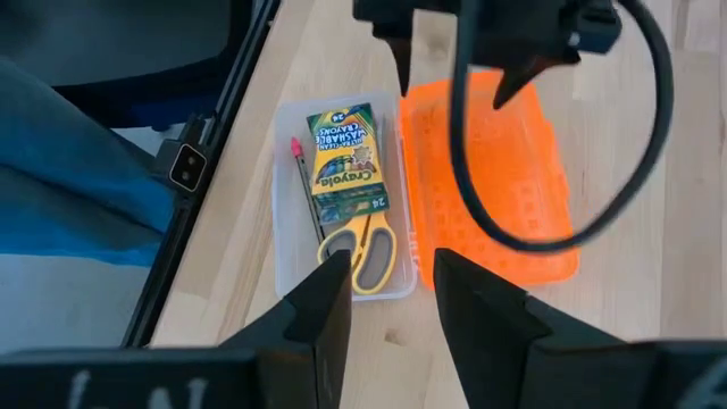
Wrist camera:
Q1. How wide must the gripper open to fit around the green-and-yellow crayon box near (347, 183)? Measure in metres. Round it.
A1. Around 0.07 metres, I'd say.

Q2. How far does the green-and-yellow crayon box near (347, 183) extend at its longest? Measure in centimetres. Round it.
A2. 12 centimetres, roughly.

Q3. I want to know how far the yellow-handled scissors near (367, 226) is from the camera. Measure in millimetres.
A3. The depth is 376 millimetres.

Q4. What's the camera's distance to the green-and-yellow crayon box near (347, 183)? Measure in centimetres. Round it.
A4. Depth: 36 centimetres.

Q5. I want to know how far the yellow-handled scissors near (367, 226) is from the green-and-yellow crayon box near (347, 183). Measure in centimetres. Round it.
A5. Around 5 centimetres.

